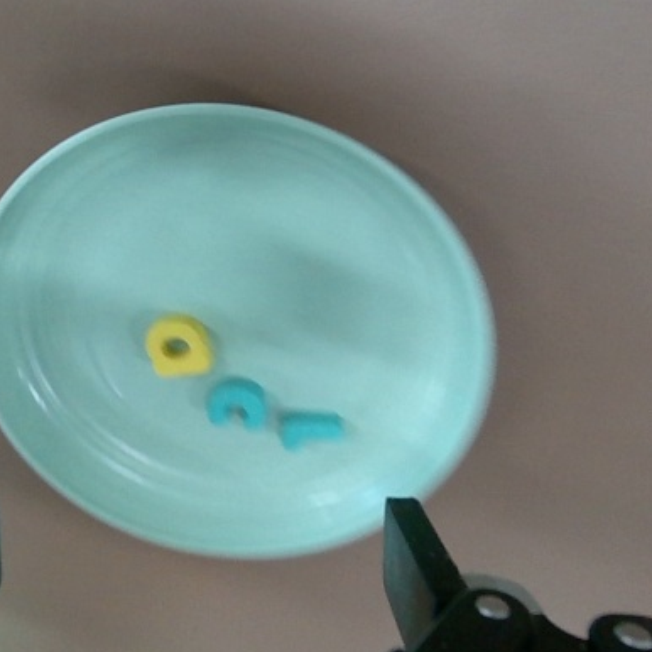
[request] In this picture, how far from the camera is the round pale green plate @ (250, 222) (cm)? No need to be exact. Spell it out.
[reply] Twenty-five centimetres
[request] Gripper needs to face the round pale green plate @ (250, 222). What's the shift across and up/down (cm)? No need to be exact. Spell it out.
[reply] Right two centimetres; up seven centimetres
